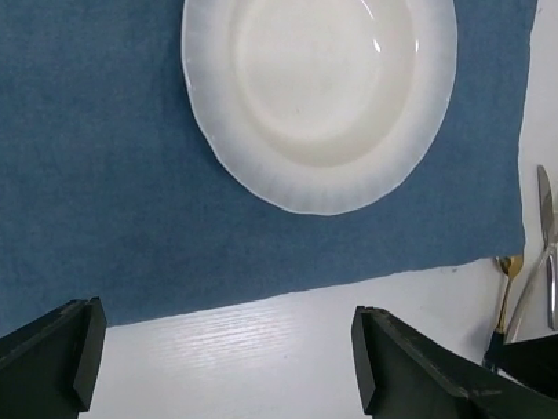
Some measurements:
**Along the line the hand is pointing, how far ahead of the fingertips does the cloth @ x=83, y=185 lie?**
156 mm

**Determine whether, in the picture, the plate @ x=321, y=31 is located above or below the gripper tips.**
Above

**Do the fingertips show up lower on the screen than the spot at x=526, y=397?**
No

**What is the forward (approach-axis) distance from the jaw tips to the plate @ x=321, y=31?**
272 mm

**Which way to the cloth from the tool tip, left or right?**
Left

